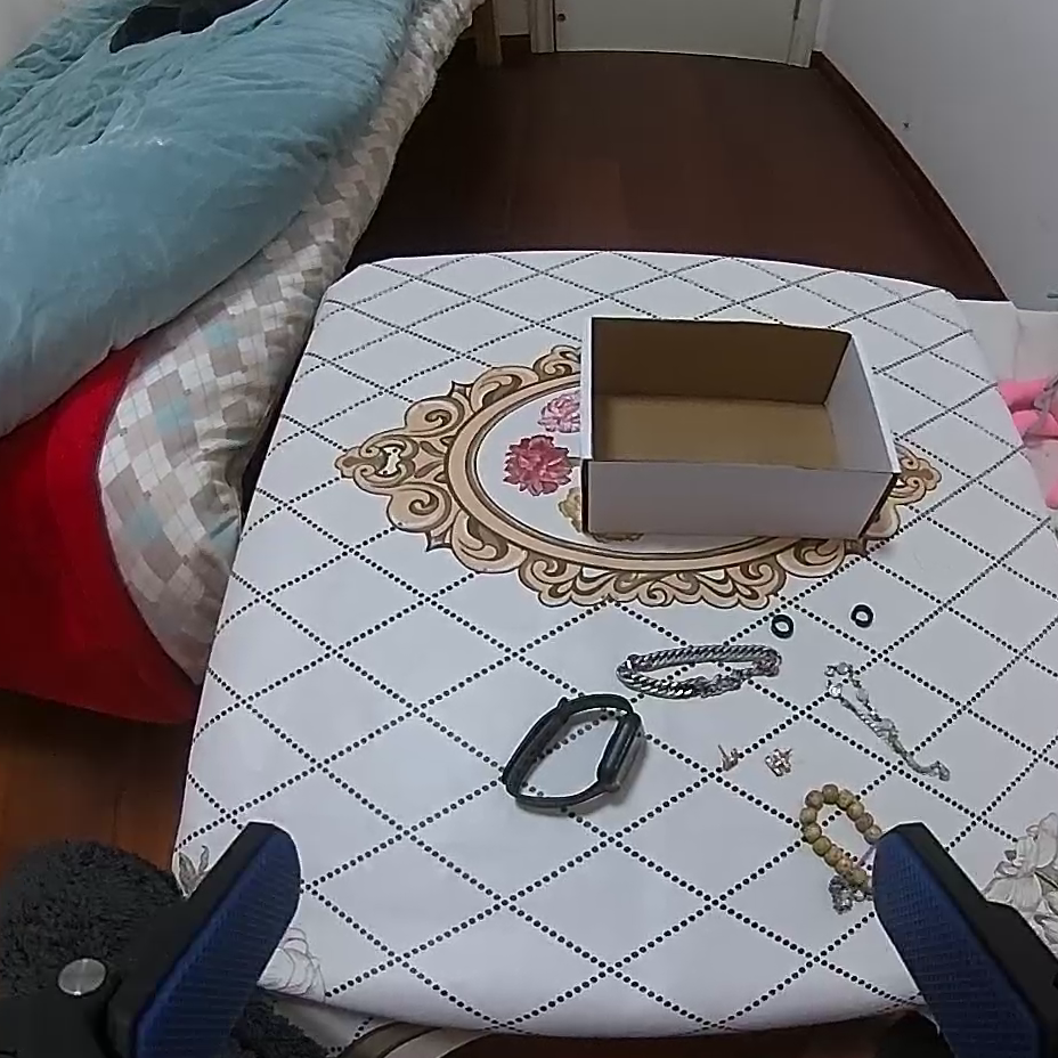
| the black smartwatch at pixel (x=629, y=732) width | 5.4 centimeters |
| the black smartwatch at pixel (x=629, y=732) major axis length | 8.0 centimeters |
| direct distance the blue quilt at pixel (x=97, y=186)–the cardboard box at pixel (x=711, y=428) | 53.1 centimeters |
